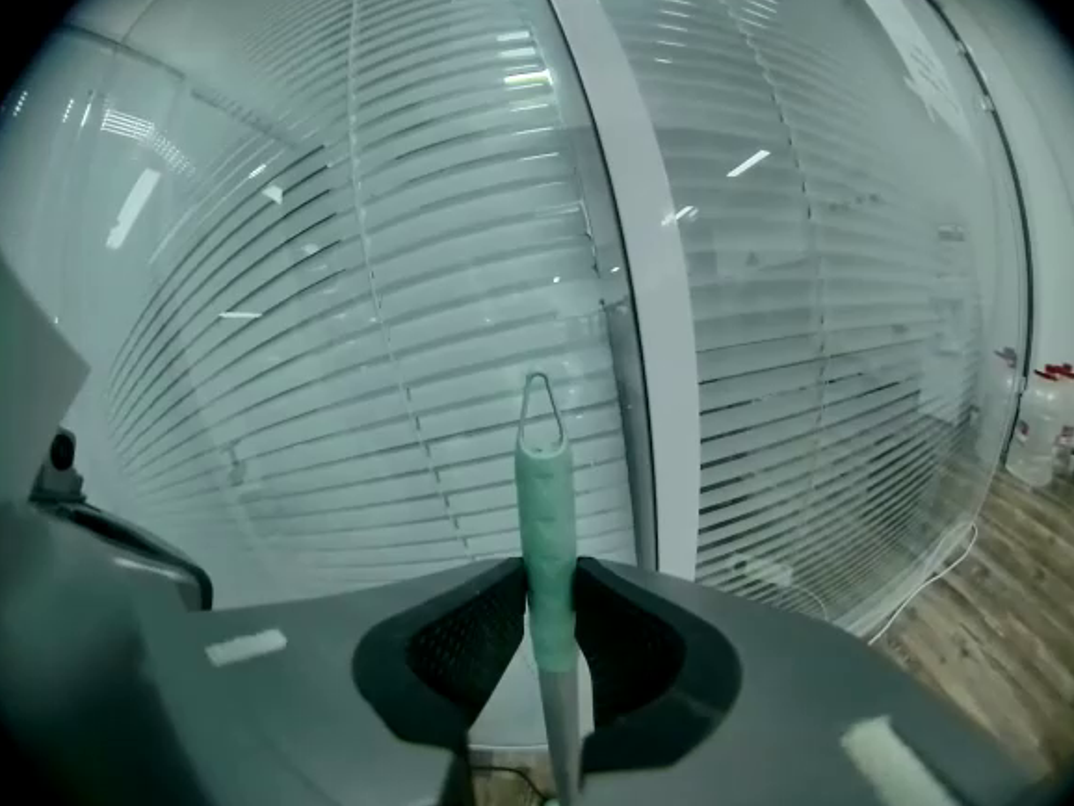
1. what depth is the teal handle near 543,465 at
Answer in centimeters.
About 9.9 cm from the camera.
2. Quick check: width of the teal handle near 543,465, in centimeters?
Just about 2.0 cm.
